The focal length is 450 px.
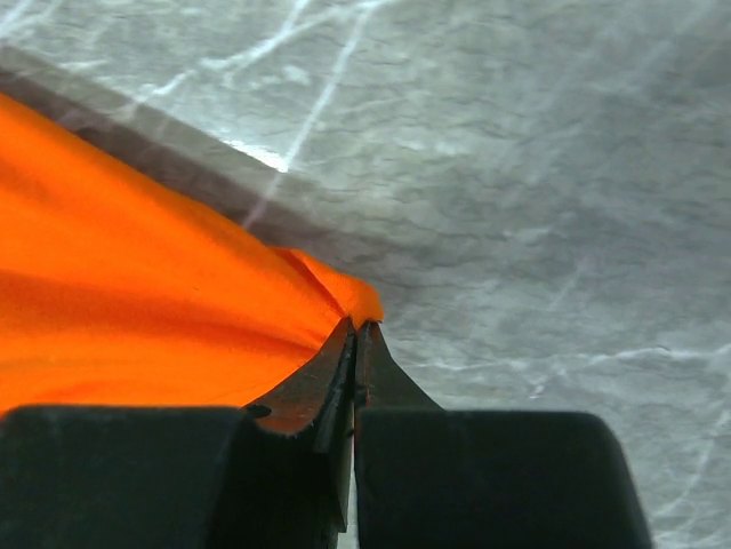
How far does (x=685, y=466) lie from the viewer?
0.233 meters

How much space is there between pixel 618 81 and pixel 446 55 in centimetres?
5.8

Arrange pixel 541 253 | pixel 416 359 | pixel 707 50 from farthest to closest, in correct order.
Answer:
pixel 416 359, pixel 541 253, pixel 707 50

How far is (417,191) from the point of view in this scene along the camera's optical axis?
0.567ft

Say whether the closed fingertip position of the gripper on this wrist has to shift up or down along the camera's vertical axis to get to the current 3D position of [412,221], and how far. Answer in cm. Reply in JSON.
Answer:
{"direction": "up", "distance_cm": 3.9}

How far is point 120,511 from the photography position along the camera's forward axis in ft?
0.097

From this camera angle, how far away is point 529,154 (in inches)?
6.40

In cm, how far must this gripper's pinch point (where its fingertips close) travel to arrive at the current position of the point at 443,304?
5.9

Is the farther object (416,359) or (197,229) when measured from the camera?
(416,359)

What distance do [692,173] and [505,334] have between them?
94mm

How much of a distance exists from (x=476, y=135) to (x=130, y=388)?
20.4cm

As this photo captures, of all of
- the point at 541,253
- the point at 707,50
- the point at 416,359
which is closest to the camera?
the point at 707,50

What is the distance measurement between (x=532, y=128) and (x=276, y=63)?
0.092 meters

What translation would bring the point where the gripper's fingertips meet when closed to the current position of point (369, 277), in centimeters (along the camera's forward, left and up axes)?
(4.4, -0.3, 1.6)

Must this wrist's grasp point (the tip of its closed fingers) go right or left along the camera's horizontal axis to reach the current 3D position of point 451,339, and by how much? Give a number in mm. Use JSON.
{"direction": "right", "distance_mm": 40}

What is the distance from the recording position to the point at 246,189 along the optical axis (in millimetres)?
178

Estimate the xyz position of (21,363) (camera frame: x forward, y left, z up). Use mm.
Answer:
(225, 179, -46)

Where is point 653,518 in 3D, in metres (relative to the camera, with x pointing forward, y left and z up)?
(0.257, -0.161, -0.142)

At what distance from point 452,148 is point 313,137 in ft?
0.168

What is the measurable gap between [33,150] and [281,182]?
0.284 feet

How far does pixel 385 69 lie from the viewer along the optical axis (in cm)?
15.2

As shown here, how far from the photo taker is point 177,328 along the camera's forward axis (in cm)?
19.6

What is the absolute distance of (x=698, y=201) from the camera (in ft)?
0.543

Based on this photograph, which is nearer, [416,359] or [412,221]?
[412,221]

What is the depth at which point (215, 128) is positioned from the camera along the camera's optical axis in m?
0.167

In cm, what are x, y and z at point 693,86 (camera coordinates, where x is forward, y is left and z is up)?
(14.7, -10.6, 6.1)

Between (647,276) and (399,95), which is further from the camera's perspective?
(647,276)
